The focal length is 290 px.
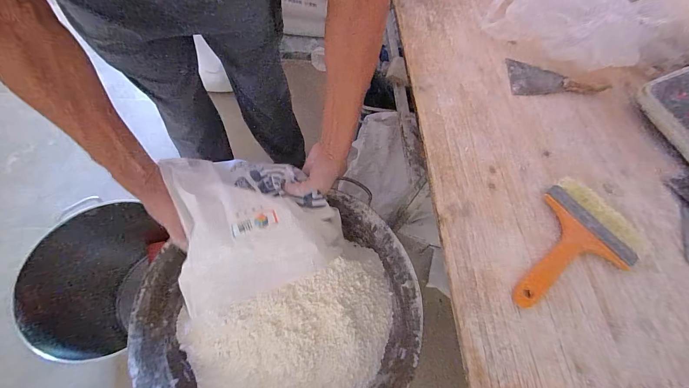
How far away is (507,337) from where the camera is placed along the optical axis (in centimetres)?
33.4

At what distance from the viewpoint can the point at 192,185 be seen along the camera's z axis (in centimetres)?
45.9

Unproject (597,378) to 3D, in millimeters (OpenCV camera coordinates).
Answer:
(277, 202, 320)

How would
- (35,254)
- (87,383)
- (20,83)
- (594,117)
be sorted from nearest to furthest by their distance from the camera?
(20,83), (594,117), (35,254), (87,383)

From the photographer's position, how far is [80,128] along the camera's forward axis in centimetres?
38.0

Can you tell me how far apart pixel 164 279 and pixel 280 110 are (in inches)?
21.38

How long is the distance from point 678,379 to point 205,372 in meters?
0.658

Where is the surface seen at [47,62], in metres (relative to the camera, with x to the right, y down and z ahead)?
(-0.342, -0.151, 0.337)

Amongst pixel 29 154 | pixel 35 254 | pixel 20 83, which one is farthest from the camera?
pixel 29 154

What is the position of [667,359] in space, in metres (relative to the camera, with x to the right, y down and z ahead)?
(0.371, 0.189, 0.335)

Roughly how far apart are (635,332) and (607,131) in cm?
33.1

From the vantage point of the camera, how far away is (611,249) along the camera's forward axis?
0.386 metres

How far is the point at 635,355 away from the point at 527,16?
586 millimetres

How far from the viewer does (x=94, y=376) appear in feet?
3.040

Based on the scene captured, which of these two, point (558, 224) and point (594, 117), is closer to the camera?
point (558, 224)

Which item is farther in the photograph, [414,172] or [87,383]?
[87,383]

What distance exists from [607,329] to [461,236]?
0.196 m

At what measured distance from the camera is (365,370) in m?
0.551

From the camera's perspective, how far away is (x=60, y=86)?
351 mm

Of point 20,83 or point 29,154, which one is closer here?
point 20,83

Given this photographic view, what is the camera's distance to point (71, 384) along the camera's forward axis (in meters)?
0.906

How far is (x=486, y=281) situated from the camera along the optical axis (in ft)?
1.186

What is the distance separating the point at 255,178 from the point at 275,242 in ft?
0.426
